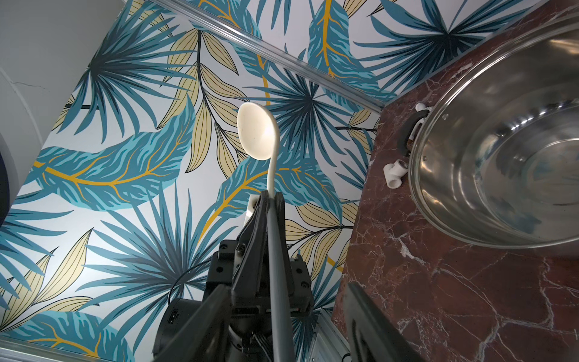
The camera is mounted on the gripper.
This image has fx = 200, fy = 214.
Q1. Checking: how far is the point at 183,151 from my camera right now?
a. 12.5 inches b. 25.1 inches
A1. b. 25.1 inches

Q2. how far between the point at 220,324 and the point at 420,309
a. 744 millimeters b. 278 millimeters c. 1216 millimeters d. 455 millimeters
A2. d. 455 millimeters

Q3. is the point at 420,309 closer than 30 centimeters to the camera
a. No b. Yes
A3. a. No

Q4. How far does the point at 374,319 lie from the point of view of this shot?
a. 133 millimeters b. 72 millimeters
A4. b. 72 millimeters

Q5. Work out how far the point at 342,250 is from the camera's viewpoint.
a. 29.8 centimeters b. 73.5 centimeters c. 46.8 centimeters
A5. b. 73.5 centimeters

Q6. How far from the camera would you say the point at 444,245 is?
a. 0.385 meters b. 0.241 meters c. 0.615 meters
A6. a. 0.385 meters

